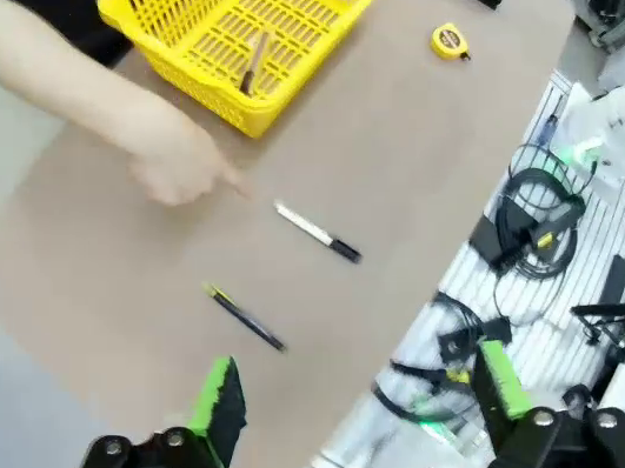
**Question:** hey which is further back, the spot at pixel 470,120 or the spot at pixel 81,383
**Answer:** the spot at pixel 470,120

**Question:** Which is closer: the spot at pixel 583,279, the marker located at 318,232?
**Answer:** the marker located at 318,232

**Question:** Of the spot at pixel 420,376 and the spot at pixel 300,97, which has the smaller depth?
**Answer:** the spot at pixel 300,97

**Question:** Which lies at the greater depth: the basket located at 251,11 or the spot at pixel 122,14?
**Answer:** the basket located at 251,11

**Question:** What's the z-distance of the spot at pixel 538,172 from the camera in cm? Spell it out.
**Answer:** eighty centimetres

